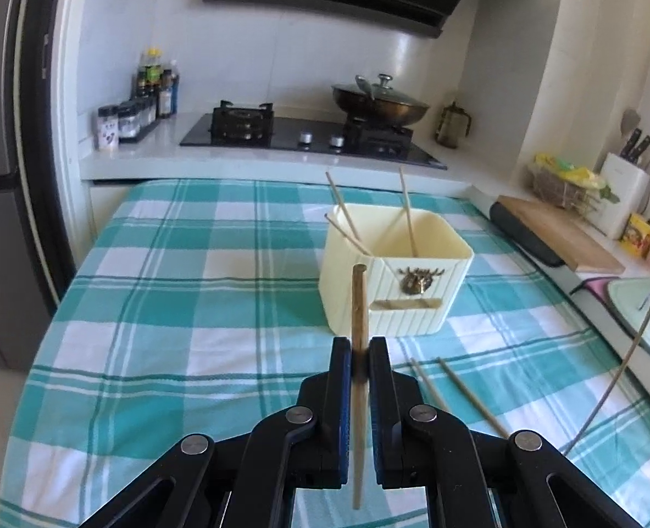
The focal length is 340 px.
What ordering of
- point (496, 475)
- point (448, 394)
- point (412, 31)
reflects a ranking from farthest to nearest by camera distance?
point (412, 31), point (448, 394), point (496, 475)

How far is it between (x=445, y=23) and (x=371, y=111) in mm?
671

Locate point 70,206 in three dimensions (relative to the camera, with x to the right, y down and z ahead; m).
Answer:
(-0.611, -0.133, 0.632)

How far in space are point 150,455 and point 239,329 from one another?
7.52 inches

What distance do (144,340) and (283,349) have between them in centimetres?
16.9

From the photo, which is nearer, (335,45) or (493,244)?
(493,244)

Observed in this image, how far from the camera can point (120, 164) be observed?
26.34 inches

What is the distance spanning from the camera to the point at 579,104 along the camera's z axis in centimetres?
82.7

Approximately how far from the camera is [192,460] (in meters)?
0.064

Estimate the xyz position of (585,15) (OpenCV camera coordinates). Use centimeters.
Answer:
(84.6, -84.4, 64.3)

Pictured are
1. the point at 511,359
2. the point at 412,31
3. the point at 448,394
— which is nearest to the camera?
the point at 448,394

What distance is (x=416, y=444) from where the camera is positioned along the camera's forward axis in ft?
0.231

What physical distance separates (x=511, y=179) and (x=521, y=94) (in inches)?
11.96

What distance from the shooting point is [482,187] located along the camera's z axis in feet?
2.819

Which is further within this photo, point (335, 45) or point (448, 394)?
point (335, 45)

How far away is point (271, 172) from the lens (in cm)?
75.8

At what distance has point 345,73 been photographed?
116.6 centimetres

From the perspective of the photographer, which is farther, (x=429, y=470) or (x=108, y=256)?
(x=108, y=256)

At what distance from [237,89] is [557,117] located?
1.152 meters

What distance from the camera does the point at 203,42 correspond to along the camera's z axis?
39.00 inches

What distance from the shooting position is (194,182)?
28.04 inches

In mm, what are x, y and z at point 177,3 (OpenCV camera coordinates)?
(-563, -933, 876)

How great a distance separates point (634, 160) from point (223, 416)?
1.191 meters
